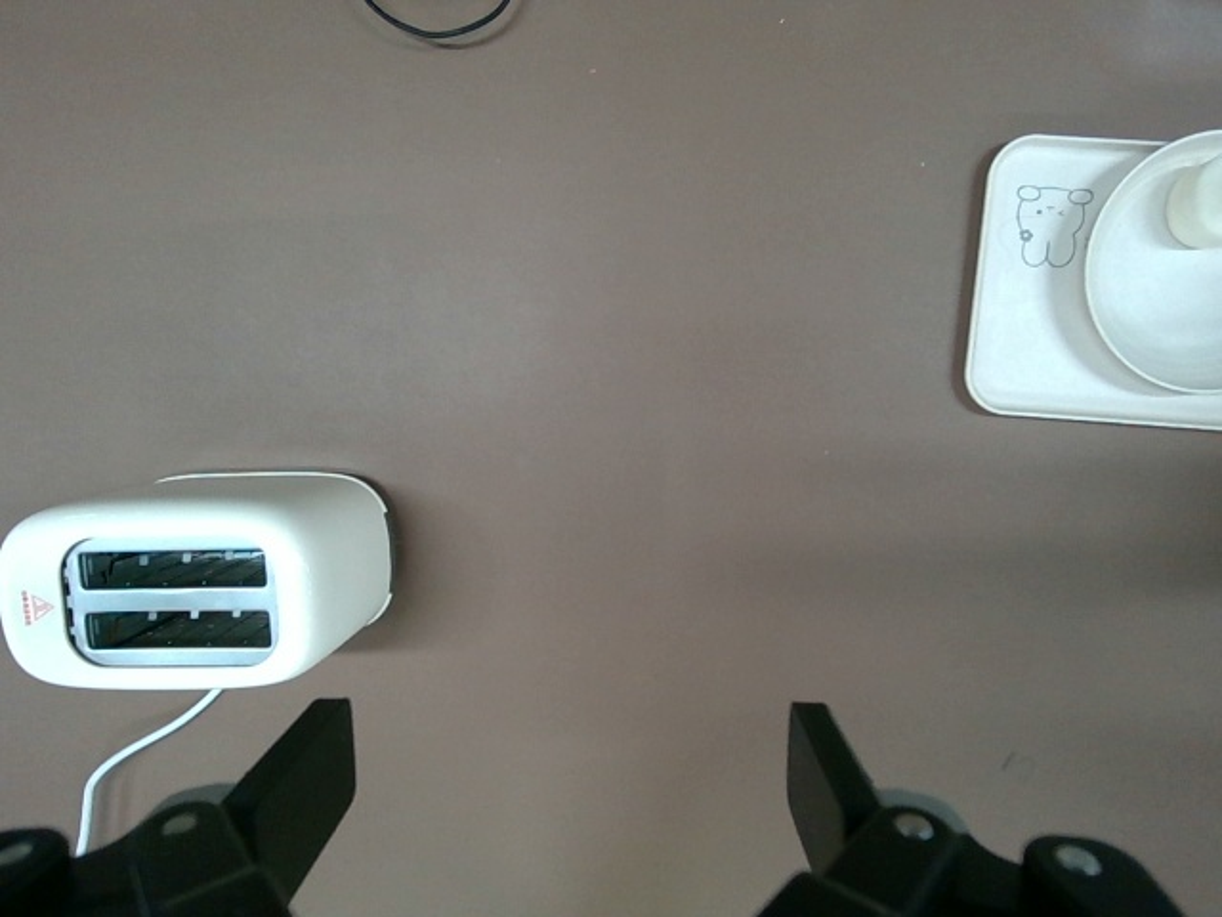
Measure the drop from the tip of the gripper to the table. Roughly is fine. approximately 47 cm
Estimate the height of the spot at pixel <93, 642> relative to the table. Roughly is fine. approximately 15 cm
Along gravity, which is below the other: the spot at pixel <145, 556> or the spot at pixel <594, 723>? the spot at pixel <594, 723>
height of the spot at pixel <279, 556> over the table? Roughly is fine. approximately 16 cm
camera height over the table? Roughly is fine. approximately 63 cm
